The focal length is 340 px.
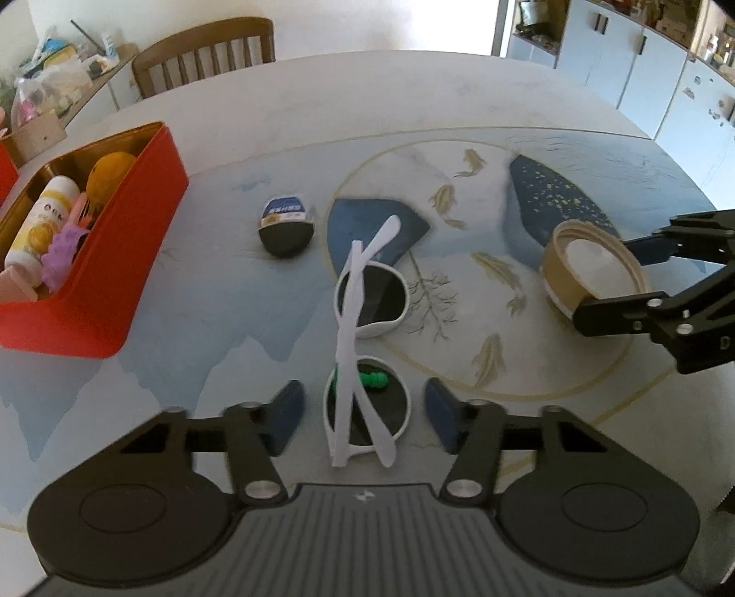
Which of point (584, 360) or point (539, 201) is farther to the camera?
point (539, 201)

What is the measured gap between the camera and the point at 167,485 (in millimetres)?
53

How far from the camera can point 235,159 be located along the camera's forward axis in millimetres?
280

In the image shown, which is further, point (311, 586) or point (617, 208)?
point (617, 208)

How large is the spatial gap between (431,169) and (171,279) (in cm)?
21.8

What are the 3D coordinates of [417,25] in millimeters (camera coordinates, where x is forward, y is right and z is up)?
(901, 193, 991)

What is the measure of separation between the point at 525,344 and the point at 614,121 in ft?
1.54

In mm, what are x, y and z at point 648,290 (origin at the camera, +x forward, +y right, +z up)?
(155, 174, 9)

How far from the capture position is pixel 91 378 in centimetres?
16.6

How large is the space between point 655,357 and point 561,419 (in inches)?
6.66

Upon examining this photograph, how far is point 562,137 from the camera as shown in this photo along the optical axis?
31.4 cm

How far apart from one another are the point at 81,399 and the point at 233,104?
36.5 cm

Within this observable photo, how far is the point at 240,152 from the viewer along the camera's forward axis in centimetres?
28.5

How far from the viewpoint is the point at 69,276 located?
131 mm

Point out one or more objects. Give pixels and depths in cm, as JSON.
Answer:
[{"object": "wooden chair", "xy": [205, 35], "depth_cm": 70.6}, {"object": "open red box", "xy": [115, 257], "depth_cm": 17.0}, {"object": "blue label", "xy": [284, 206], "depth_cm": 21.6}]

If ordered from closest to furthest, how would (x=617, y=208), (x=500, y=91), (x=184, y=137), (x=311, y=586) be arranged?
(x=311, y=586) → (x=617, y=208) → (x=184, y=137) → (x=500, y=91)

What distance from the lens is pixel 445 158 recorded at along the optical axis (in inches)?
10.82

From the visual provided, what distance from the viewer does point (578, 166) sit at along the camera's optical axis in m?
0.28
